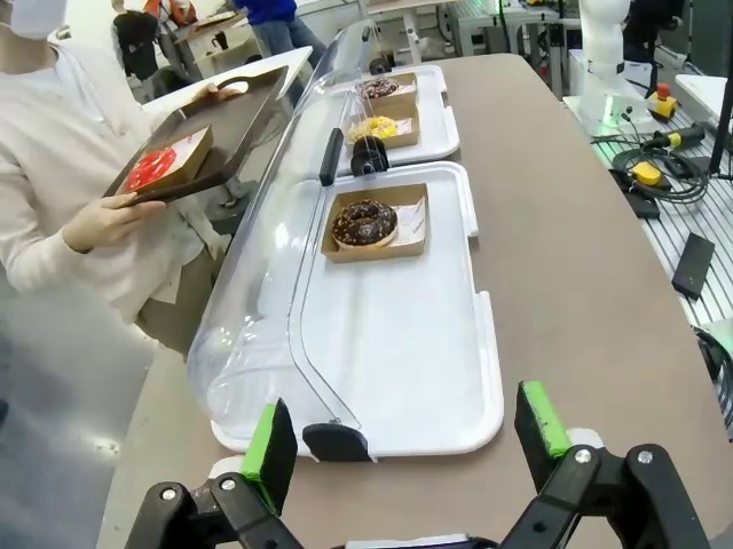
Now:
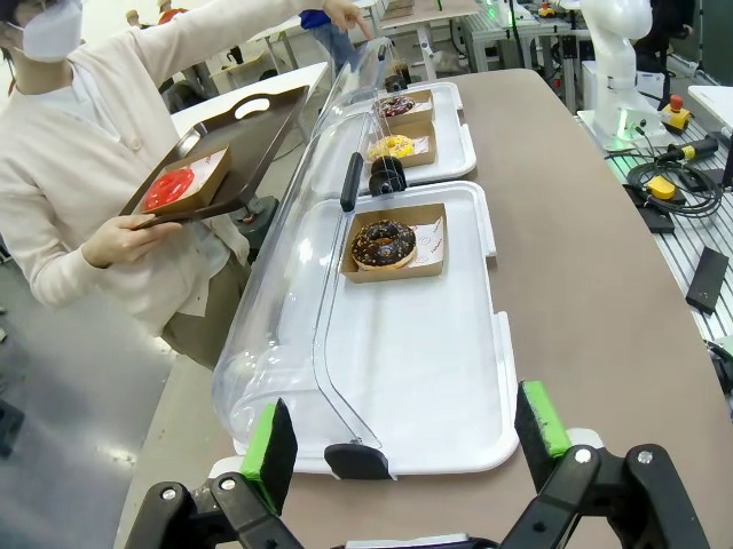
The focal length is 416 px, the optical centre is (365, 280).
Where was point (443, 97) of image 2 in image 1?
[427, 80]
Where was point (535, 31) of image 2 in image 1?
[522, 18]
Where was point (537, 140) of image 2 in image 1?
[522, 123]
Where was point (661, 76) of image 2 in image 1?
[648, 66]
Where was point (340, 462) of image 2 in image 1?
[319, 443]
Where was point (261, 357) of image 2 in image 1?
[238, 334]
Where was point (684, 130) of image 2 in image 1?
[670, 118]
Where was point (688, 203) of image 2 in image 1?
[674, 189]
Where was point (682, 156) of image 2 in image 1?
[668, 143]
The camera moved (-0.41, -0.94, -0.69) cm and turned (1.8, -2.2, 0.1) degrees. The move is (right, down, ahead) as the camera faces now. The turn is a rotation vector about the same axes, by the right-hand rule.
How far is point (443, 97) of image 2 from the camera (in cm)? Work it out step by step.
Same point in image 1: (427, 80)
Lens distortion: too large to triangulate
Depth by eye ≈ 91.8 cm
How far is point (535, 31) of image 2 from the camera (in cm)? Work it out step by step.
Same point in image 1: (522, 18)
Lens distortion: too large to triangulate
Depth by eye ≈ 189.3 cm
